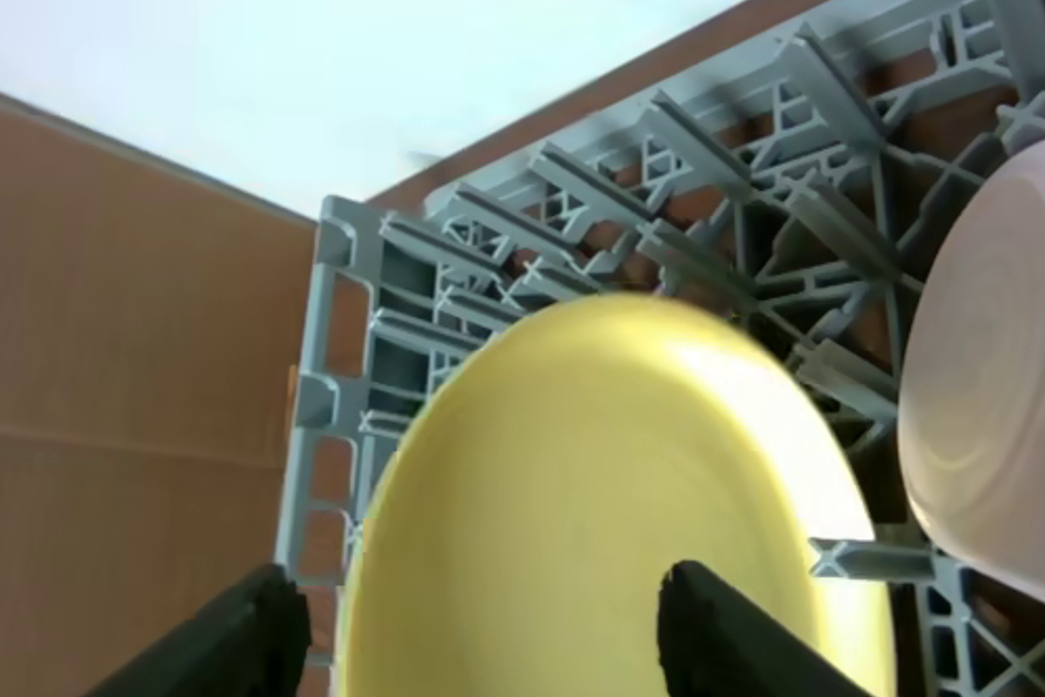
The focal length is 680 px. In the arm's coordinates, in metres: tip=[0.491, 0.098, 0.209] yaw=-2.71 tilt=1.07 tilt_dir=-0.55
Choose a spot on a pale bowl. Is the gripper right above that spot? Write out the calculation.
Pale bowl: pixel (1031, 381)
Where the gripper would land: (844, 612)
Offset right in the image: about 0.061 m
Offset up in the image: about 0.042 m
Image right, in the arm's axes = (cos(yaw), sin(yaw)) = (cos(-2.71), sin(-2.71)) = (-0.908, -0.418)
Image up, in the arm's axes = (-sin(yaw), cos(yaw)) = (0.418, -0.908)
Move = offset right * image right + offset up * image up = 0.061 * (-0.908, -0.418) + 0.042 * (0.418, -0.908) = (-0.038, -0.064) m
New position = tip + move = (0.491, 0.098) + (-0.038, -0.064) = (0.453, 0.034) m
Length of the move = sqrt((-0.038)^2 + (-0.064)^2) = 0.074 m
Lined up (within 0.02 m)? 0.074 >= 0.02, so no
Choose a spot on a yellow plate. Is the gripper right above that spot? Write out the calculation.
Yellow plate: pixel (609, 465)
Where the gripper would land: (844, 612)
Offset right in the image: about -0.038 m
Offset up in the image: about 0.040 m
Image right, in the arm's axes = (cos(yaw), sin(yaw)) = (cos(-2.71), sin(-2.71)) = (-0.908, -0.418)
Image up, in the arm's axes = (-sin(yaw), cos(yaw)) = (0.418, -0.908)
Move = offset right * image right + offset up * image up = -0.038 * (-0.908, -0.418) + 0.040 * (0.418, -0.908) = (0.051, -0.020) m
New position = tip + move = (0.491, 0.098) + (0.051, -0.020) = (0.542, 0.078) m
Length of the move = sqrt(0.051^2 + (-0.020)^2) = 0.055 m
Lined up (within 0.02 m)? 0.055 >= 0.02, so no
